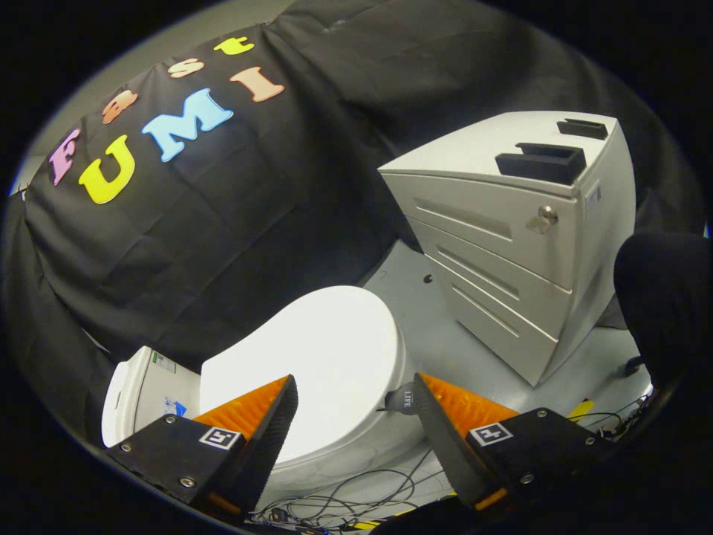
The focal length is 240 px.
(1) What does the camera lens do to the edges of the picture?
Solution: Fisheye distortion with dark, rounded edges
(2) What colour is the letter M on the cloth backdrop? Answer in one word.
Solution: Blue
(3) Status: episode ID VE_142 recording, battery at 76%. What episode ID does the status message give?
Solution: VE_142
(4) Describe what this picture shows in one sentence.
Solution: A fisheye view past two gripper fingers shows a white toilet with its lid closed and a drawer cabinet, in front of a black cloth with colourful letters on it.
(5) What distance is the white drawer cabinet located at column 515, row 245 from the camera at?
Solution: The white drawer cabinet located at column 515, row 245 sits about 229 mm away.
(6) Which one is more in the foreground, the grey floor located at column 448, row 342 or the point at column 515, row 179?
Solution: Going with the point at column 515, row 179.
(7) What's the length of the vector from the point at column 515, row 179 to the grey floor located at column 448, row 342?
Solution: 610 mm
